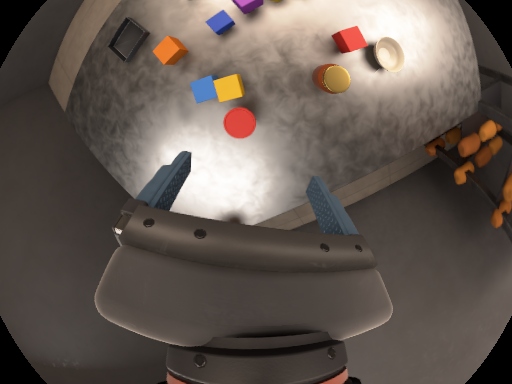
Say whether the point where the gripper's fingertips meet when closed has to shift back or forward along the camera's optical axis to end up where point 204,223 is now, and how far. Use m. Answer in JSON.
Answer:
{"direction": "back", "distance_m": 0.089}

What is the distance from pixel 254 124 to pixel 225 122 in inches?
3.30

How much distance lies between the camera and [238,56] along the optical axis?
1.241ft

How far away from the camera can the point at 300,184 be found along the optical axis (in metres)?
0.644

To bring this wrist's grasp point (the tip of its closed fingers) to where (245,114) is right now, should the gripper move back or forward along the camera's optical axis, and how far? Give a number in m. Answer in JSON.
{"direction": "forward", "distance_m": 0.291}

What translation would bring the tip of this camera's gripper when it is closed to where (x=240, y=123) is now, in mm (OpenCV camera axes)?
(-41, -178, 308)

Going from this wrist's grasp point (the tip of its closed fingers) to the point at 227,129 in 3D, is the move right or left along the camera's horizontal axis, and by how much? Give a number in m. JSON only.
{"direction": "left", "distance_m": 0.080}

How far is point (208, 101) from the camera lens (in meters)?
0.467

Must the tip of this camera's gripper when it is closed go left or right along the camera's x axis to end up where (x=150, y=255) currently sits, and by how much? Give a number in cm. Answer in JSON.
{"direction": "left", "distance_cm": 3.1}

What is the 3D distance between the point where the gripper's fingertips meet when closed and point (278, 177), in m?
0.488

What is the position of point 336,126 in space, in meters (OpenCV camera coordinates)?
(0.264, -0.215, 0.491)

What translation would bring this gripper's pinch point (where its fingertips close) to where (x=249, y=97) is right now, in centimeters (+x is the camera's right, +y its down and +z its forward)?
(-1.6, -26.4, 30.6)

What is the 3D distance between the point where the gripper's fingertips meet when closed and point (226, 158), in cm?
46.3

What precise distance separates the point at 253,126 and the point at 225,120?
8.2 cm

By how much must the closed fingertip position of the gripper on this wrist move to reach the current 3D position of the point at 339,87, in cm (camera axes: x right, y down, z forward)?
(21.0, -24.1, 18.2)

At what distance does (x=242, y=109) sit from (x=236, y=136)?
84 millimetres

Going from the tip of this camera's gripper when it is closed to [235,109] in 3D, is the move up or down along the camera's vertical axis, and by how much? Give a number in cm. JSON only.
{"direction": "up", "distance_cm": 21.0}

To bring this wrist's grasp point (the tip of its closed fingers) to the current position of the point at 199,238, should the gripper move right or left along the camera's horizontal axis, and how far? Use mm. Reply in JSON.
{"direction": "left", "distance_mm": 17}

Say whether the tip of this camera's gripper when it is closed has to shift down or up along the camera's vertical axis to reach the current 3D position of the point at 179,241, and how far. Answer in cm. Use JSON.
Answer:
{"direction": "down", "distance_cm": 3.4}

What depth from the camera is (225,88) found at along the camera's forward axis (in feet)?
1.270
